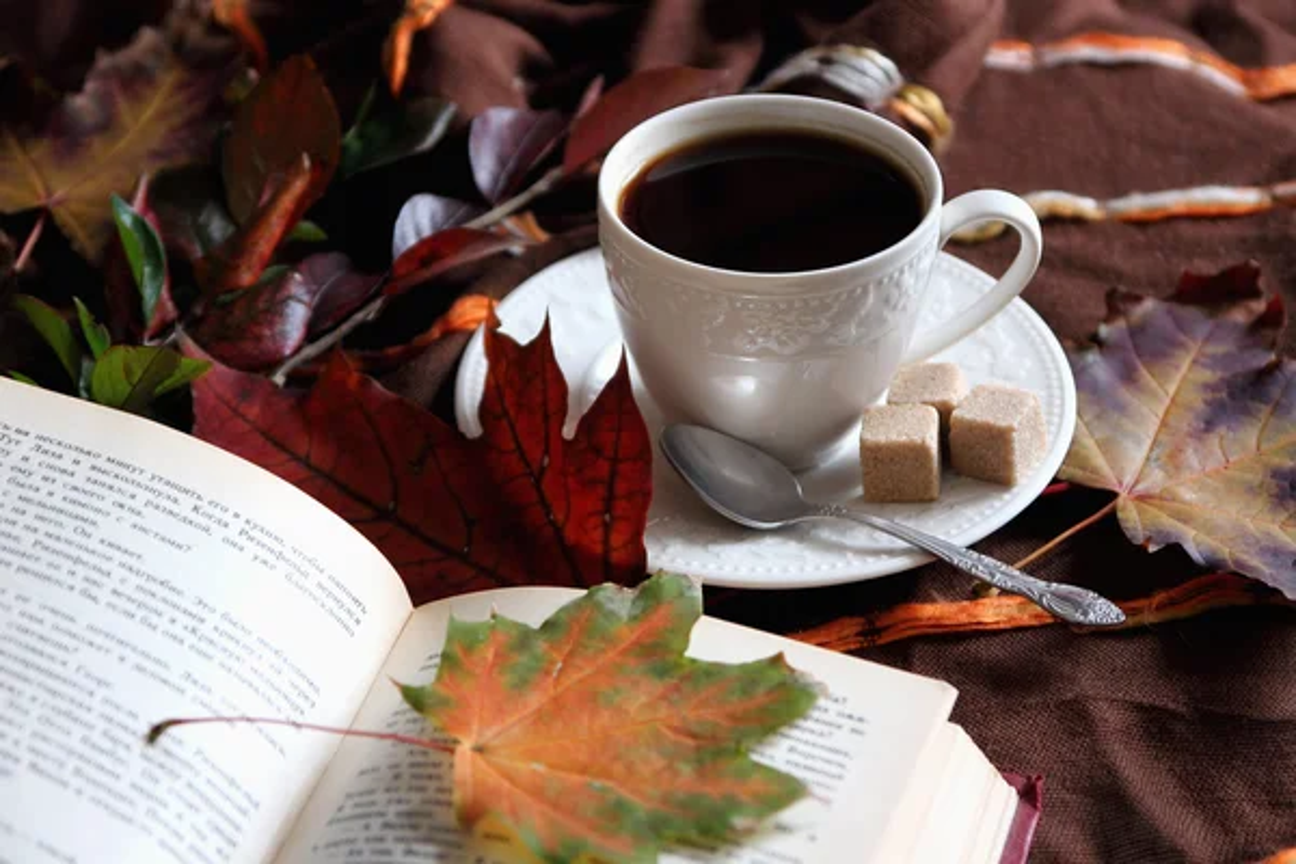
Prompt: Distance between the metal teaspoon at <783, 504> and the brown sugar cube at <996, 435> please
Say it as you would aloud.
Response: fifty-three millimetres

Prompt: Which is the closer of the two, the white saucer at <828, 482> or the leaf stem on book at <297, 726>?
Response: the leaf stem on book

Prompt: distance from camera to the surface at <1070, 603>? Say it as you would aloud.
Response: four hundred eighty-five millimetres

Prompt: In this picture, how far from the camera is the brown sugar cube at <996, 435>? Say it as you would aloud.
Response: five hundred two millimetres

Prompt: Please report the distance between the lens and the metal teaspoon at <783, 504>. Say it as you would aloud.
Response: five hundred six millimetres

Prompt: Estimate the distance between the camera and the white ceramic cup at <789, 320>. Say it as you would aloud.
Response: four hundred ninety millimetres

